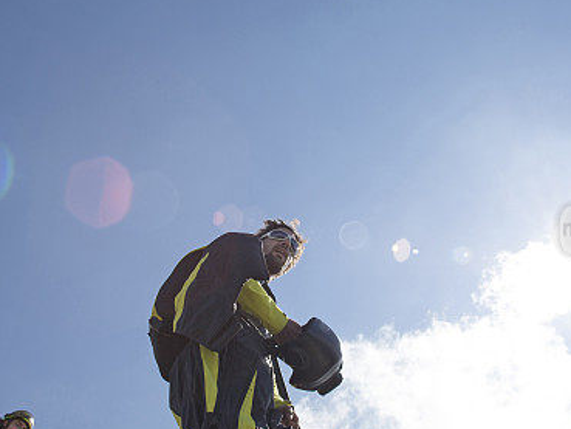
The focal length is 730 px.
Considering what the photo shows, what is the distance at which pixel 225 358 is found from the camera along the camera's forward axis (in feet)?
12.7

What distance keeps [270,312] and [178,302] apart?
0.52 meters

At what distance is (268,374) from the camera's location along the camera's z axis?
3903mm

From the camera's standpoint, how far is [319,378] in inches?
163

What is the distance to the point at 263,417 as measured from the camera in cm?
371

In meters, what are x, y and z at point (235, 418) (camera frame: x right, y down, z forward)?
(-0.25, 1.03, 3.60)

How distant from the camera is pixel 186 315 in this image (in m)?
3.92

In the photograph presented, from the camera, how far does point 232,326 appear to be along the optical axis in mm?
3928

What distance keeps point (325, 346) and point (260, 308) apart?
0.43 meters

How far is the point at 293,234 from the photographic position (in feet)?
15.9

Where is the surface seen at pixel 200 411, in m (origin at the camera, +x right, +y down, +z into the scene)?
(-0.44, 1.03, 3.77)

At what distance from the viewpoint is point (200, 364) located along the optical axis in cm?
391

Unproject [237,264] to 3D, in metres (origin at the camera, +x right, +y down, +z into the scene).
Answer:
(-0.26, 0.28, 3.94)

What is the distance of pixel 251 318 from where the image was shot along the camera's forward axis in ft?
13.9
